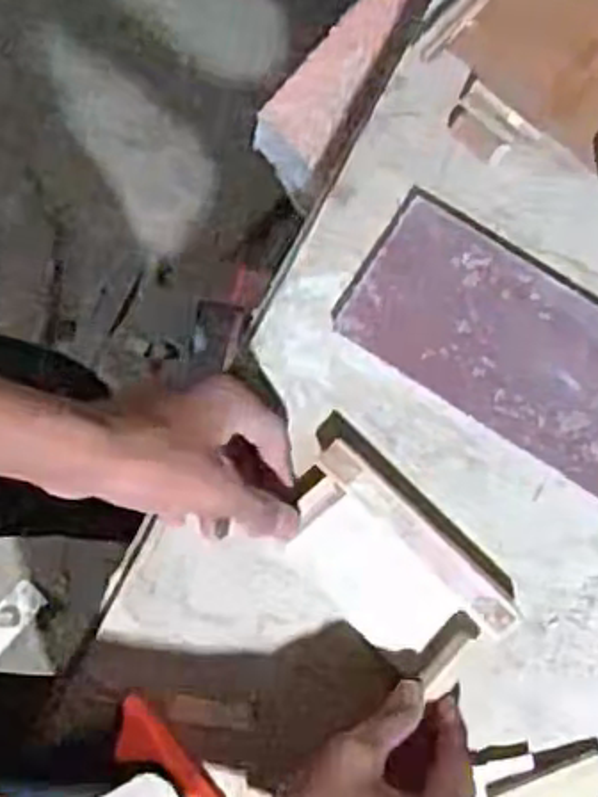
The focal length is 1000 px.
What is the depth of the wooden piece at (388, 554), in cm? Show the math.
Endpoints: (315, 436), (512, 627)
Real size ≈ 15.2 cm
Apparent size = sqrt((512 - 315)^2 + (627 - 436)^2) = 274 px
Depth = focal length * real size / apparent size = 1000 * 15.2 / 274 = 55.5 cm
